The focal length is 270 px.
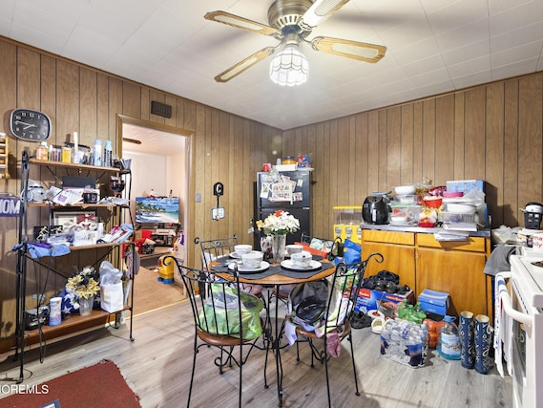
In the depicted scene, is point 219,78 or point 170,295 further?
point 170,295

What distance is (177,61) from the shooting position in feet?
8.20

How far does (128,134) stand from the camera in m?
4.80

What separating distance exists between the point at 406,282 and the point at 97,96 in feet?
12.3

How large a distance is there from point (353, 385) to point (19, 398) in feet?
7.07

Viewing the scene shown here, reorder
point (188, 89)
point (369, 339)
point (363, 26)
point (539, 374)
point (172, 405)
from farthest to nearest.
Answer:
1. point (188, 89)
2. point (369, 339)
3. point (363, 26)
4. point (172, 405)
5. point (539, 374)

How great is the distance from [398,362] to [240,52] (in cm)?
285

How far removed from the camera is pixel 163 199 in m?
6.17

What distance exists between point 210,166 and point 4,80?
7.00 feet

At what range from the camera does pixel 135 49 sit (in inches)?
89.8

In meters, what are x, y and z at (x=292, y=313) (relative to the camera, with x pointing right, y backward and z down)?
(0.14, -1.79, 0.72)

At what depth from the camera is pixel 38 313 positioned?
6.50ft

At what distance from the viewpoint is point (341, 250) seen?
12.1ft

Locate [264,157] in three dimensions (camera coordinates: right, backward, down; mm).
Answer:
(-118, -4527, -779)

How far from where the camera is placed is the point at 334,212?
13.8ft

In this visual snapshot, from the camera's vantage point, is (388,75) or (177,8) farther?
(388,75)

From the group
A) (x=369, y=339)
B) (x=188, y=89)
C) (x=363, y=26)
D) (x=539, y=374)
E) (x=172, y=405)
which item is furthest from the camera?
(x=188, y=89)

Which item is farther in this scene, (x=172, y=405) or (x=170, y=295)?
(x=170, y=295)

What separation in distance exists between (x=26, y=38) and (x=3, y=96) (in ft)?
1.66

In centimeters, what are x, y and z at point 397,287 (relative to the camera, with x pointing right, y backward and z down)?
(129, -286, 86)

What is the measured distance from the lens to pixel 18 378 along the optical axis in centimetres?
182

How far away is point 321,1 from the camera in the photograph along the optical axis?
1.29 meters

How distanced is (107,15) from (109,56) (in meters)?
0.61
